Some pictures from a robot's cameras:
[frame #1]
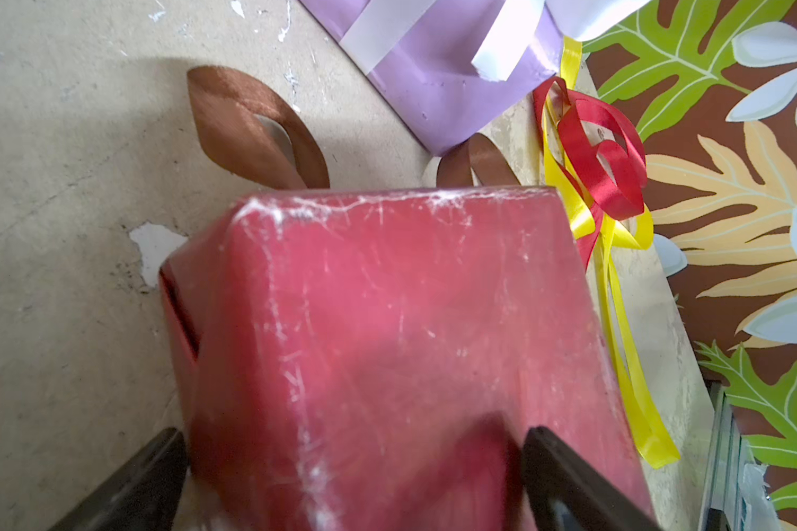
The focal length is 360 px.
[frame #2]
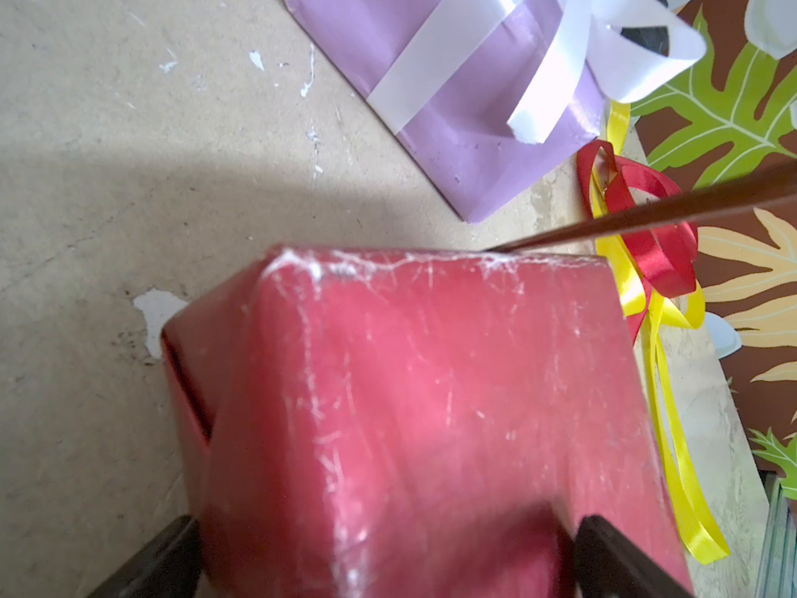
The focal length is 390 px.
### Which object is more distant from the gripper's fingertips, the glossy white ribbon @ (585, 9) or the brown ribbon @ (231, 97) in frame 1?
glossy white ribbon

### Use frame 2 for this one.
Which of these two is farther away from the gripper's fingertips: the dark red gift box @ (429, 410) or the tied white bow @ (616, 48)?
tied white bow

